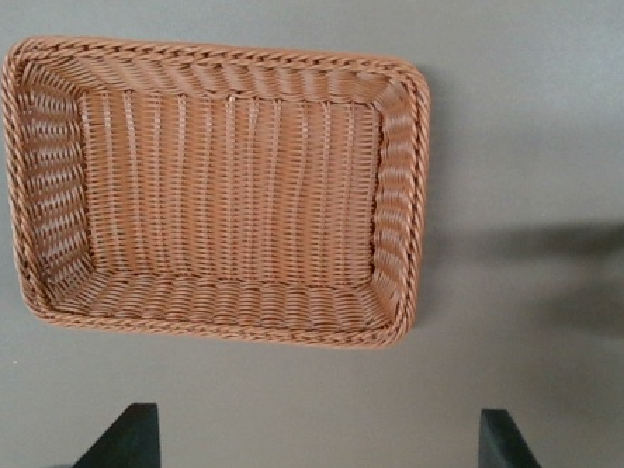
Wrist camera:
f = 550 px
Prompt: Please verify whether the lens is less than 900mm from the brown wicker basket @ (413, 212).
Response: yep

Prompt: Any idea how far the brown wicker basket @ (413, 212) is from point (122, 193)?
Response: 273mm

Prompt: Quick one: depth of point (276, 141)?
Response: 500mm

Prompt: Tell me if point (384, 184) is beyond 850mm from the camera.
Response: nope

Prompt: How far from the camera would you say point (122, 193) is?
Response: 524mm

